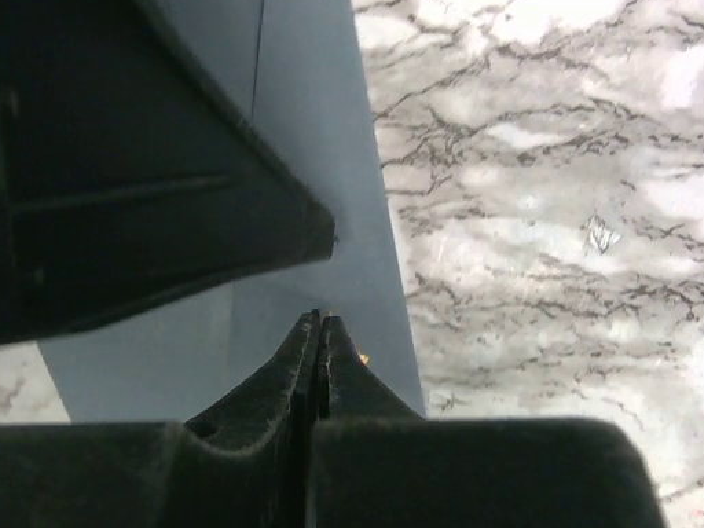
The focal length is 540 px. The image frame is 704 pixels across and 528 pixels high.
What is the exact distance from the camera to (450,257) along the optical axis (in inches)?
6.13

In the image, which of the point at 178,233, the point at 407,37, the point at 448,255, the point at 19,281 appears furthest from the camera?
the point at 448,255

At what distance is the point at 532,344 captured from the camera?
0.545 ft

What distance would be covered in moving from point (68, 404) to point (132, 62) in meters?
0.122

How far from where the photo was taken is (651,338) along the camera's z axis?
0.546ft

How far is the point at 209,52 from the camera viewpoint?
13.4cm

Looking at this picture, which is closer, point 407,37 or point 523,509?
point 523,509

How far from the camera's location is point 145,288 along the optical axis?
0.109 meters

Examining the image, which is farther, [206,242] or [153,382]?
[153,382]

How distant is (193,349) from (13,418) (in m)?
0.068

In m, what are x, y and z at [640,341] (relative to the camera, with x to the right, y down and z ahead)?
(0.089, 0.024, 0.167)

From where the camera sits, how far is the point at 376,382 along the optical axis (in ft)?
0.320

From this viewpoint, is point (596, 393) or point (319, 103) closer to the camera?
point (319, 103)

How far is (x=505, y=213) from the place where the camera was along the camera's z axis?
0.497 feet

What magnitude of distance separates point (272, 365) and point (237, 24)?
8.4cm

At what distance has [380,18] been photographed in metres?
0.133

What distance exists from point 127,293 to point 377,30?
0.285 ft

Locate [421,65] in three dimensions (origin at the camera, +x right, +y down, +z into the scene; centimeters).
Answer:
(1.8, -5.1, 13.7)

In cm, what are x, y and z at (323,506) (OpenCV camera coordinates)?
(-0.2, 1.4, 3.1)

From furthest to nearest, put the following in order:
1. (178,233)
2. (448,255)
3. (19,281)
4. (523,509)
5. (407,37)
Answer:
(448,255), (407,37), (178,233), (19,281), (523,509)

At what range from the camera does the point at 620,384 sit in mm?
172

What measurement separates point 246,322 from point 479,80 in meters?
0.094

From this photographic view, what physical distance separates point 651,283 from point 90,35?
0.516ft
